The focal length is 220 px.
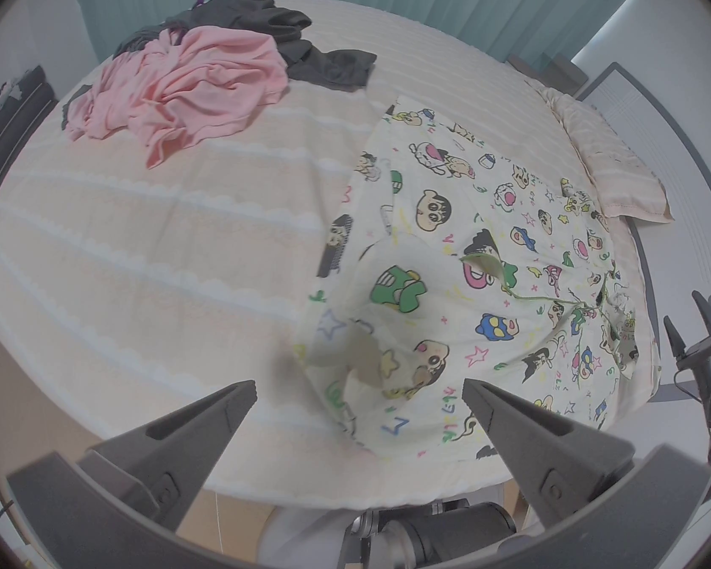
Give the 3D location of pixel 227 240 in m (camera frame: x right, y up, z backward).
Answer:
(-0.109, 0.037, -0.169)

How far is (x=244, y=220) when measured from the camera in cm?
17.7

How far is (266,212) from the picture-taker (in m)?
0.183

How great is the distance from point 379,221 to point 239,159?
0.160 m

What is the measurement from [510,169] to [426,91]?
20.7 centimetres

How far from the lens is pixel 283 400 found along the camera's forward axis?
148mm

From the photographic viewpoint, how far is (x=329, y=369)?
0.526 ft

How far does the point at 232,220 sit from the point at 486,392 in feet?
0.698

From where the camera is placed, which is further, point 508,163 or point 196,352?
point 508,163

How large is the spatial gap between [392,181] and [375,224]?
0.058 meters

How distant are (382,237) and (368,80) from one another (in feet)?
0.977

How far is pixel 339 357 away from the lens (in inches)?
6.46

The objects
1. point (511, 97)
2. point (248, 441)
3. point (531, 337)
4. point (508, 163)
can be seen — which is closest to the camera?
point (248, 441)

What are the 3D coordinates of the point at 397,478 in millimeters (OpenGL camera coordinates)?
(35, -162, -146)

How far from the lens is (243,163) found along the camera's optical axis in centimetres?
19.1

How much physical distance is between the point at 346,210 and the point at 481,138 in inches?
11.64

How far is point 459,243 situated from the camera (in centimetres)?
20.3

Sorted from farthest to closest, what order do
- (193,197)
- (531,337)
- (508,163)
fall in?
1. (508,163)
2. (531,337)
3. (193,197)

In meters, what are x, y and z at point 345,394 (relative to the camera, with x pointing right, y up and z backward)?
(-0.008, -0.084, -0.157)

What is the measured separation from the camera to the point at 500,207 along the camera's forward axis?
0.242m

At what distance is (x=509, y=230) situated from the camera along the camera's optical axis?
0.770 ft

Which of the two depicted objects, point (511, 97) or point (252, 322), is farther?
point (511, 97)

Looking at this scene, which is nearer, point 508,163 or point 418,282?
point 418,282
